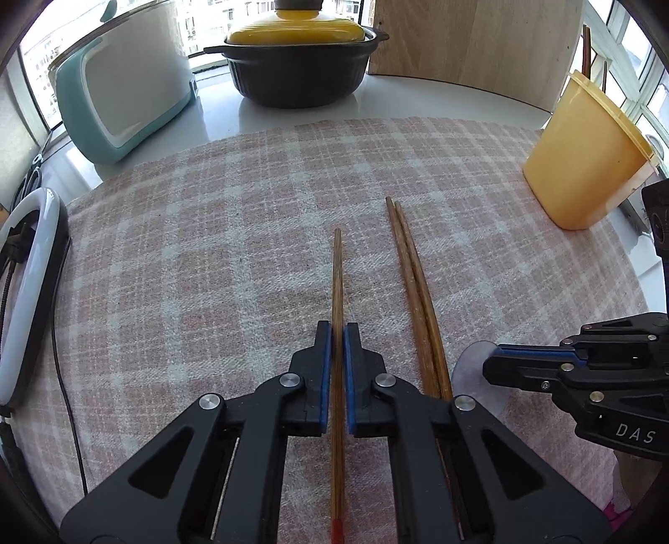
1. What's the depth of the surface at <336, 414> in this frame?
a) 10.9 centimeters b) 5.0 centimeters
a
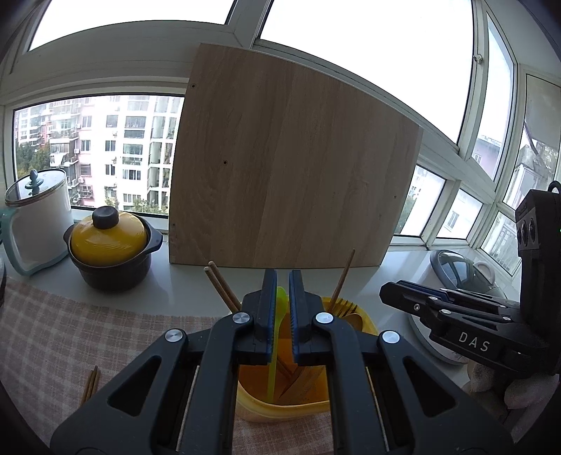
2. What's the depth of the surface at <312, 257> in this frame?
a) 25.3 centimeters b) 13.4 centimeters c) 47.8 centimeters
c
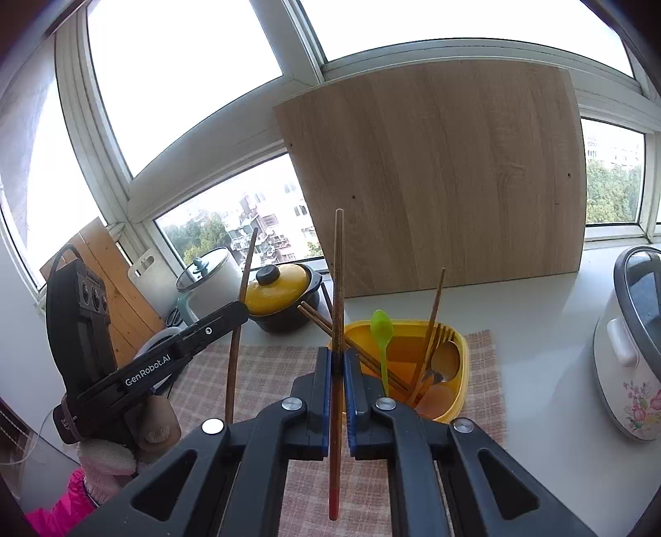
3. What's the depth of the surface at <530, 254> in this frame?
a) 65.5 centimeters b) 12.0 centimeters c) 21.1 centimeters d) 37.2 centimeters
d
